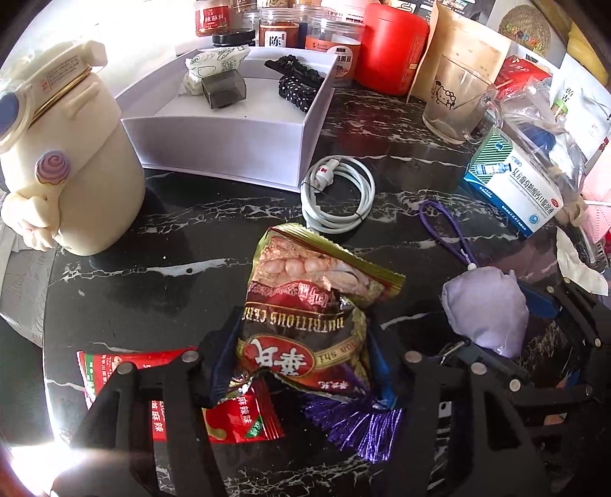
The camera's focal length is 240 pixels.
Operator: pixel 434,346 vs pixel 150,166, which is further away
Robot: pixel 150,166
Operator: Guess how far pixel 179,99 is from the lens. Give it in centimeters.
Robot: 28.0
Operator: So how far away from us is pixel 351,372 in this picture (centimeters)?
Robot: 8.2
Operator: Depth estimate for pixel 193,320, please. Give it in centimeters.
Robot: 14.1
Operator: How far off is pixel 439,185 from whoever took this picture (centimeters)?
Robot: 23.1
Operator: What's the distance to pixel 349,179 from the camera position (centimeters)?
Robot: 21.4
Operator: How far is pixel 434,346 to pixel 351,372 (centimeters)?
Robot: 10.4
